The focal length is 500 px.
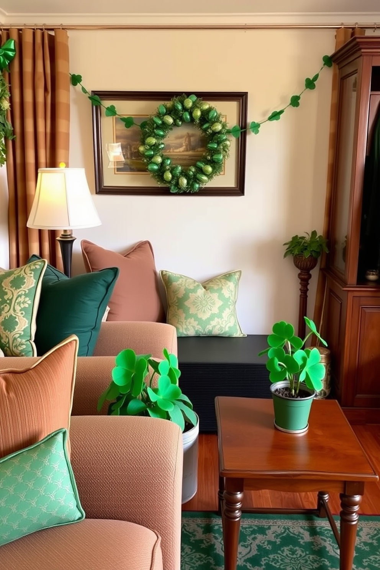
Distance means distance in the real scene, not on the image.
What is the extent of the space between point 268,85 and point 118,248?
131 centimetres

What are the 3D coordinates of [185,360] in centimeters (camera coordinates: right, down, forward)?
(-2, 39, 262)

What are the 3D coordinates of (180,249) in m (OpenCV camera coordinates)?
(-0.06, -0.22, 3.13)

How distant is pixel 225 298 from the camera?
9.68 feet

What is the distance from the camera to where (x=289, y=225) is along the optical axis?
3.09m

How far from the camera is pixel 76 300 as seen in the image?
6.65 ft

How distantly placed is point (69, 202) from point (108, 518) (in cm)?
163

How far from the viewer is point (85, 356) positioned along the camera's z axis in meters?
2.06

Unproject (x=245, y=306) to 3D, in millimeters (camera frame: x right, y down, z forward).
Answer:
(354, 137, 3199)

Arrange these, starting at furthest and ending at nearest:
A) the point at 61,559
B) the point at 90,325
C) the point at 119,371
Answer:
the point at 90,325
the point at 119,371
the point at 61,559

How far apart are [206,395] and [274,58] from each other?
193 cm

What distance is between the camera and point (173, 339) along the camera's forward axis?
2273 mm

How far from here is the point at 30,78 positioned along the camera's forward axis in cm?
281

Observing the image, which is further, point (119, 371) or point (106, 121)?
point (106, 121)

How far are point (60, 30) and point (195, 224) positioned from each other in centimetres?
131

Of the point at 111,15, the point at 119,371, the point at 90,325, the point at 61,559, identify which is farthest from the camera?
the point at 111,15

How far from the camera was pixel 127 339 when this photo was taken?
2213mm

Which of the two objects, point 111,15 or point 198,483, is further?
point 111,15

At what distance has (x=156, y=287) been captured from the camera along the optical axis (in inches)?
120

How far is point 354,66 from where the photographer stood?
260 centimetres

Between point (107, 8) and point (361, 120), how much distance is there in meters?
1.49

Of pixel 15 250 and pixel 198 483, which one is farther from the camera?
pixel 15 250

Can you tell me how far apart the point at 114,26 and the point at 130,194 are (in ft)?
3.05
